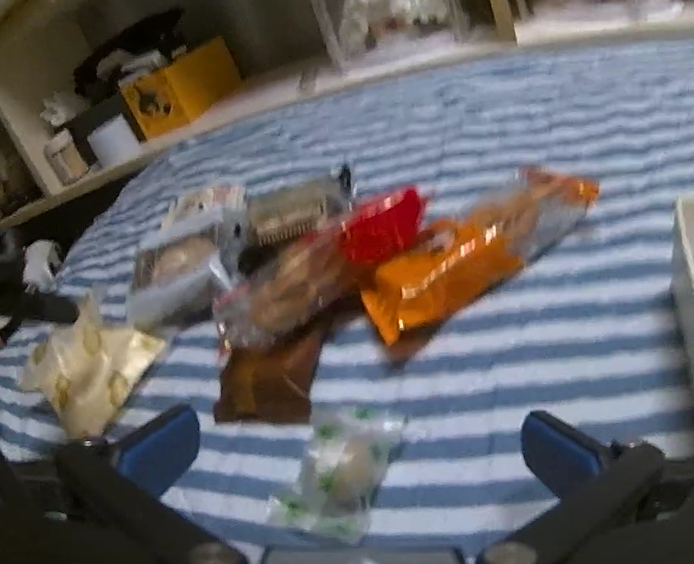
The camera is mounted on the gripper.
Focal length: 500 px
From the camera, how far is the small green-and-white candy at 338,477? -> 0.180m
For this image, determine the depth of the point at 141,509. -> 0.066m
